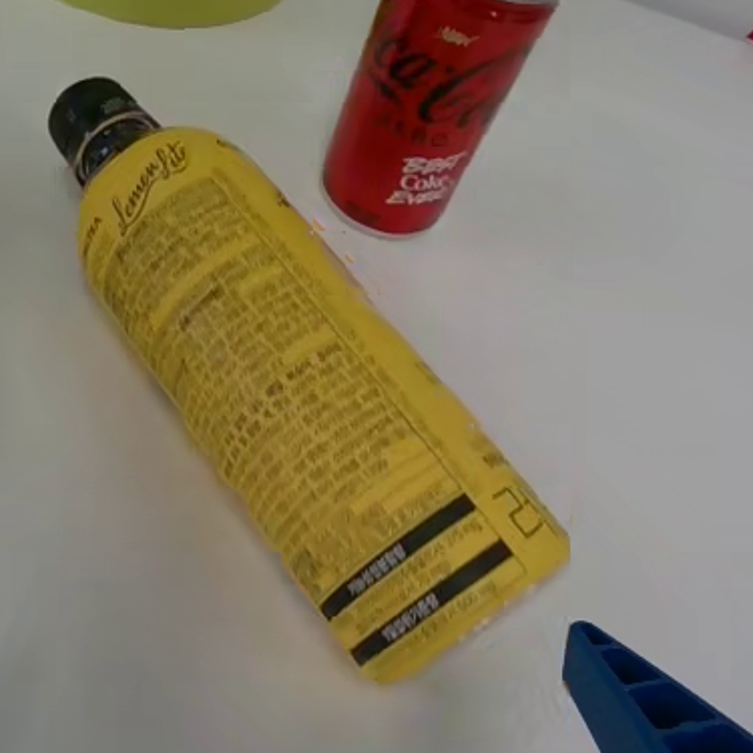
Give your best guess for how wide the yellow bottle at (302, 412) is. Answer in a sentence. The estimated width of the yellow bottle at (302, 412) is 2.4 in.
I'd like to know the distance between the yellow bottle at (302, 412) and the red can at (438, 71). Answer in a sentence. The Euclidean distance from the yellow bottle at (302, 412) to the red can at (438, 71) measures 5.1 in.
